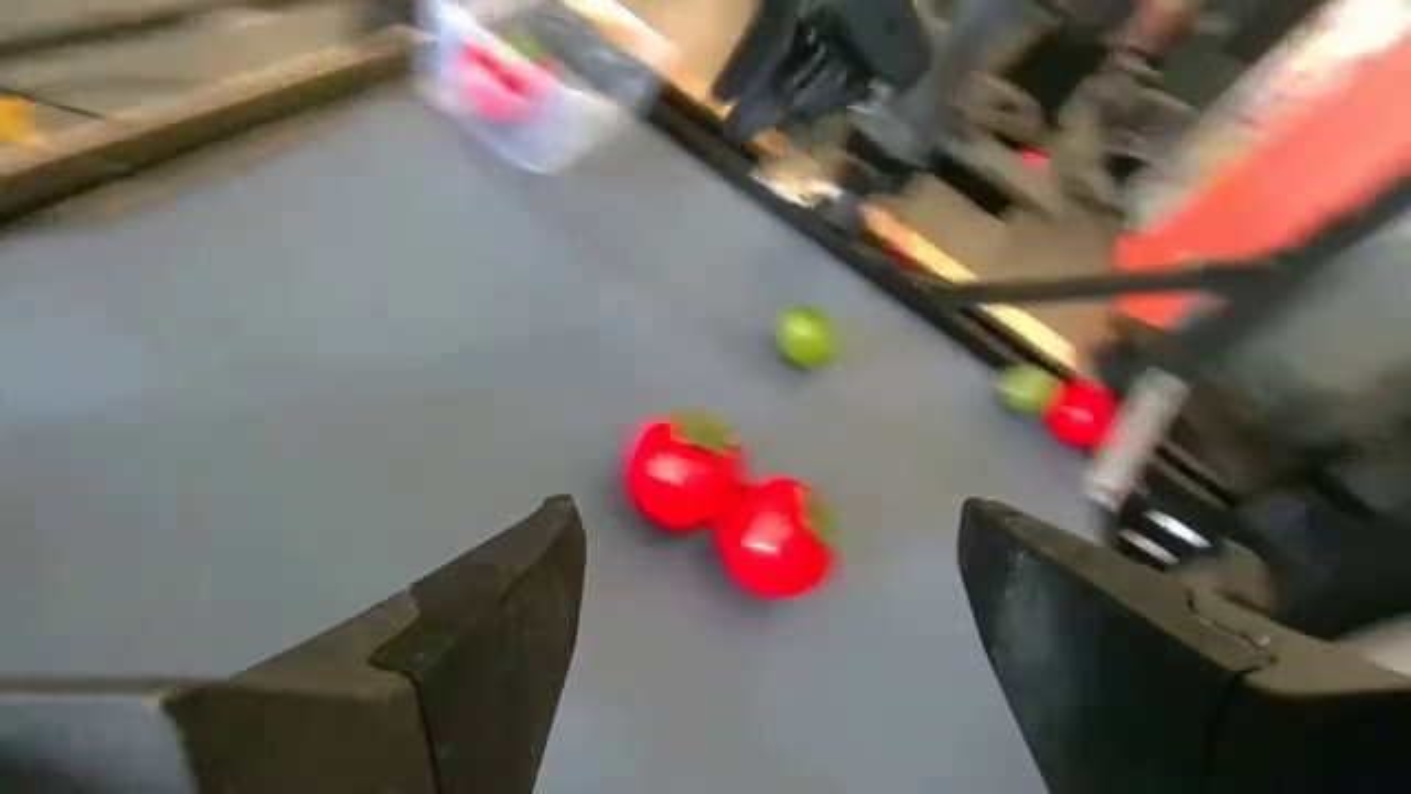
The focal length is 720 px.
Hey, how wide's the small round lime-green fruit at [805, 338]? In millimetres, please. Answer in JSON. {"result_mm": 45}
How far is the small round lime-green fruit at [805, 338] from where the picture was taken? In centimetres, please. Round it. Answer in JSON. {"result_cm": 57}
